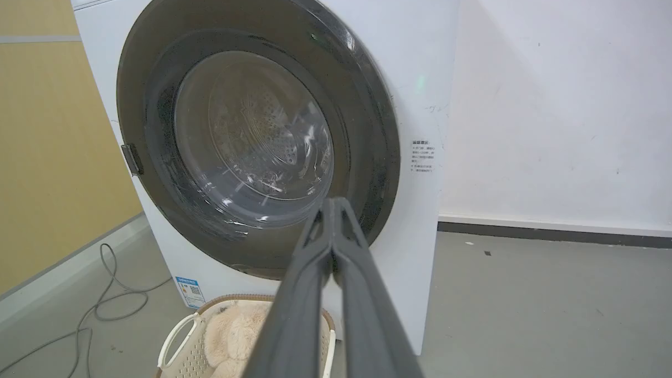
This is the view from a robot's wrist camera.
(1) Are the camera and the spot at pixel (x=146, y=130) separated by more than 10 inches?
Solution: Yes.
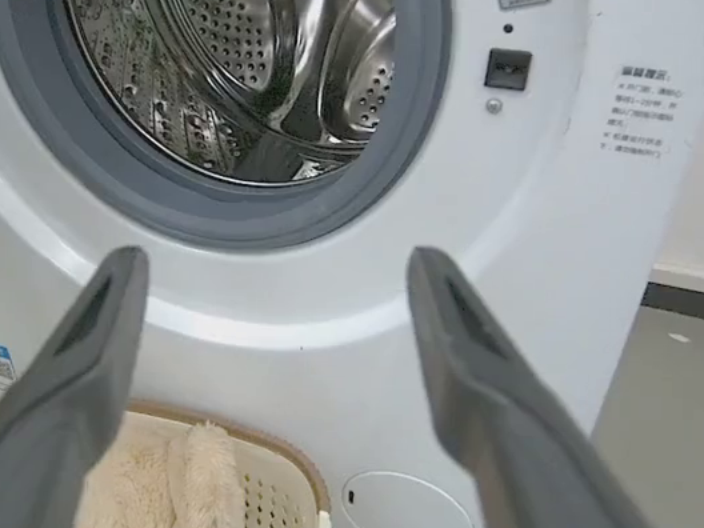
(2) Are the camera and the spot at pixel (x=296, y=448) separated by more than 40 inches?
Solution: No.
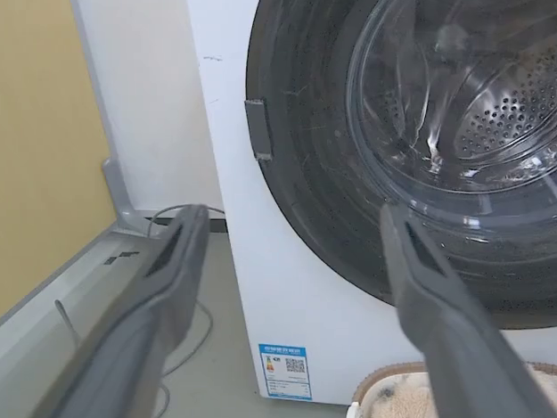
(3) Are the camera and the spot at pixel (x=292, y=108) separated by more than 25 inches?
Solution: No.
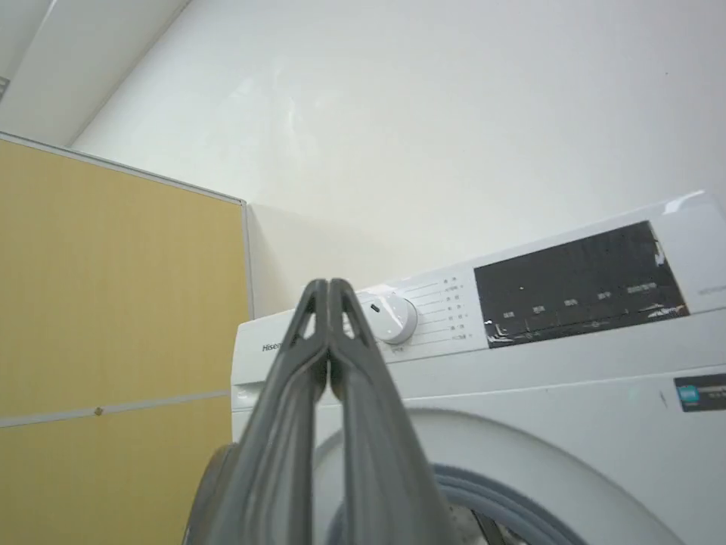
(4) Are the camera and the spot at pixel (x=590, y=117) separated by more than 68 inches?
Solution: No.
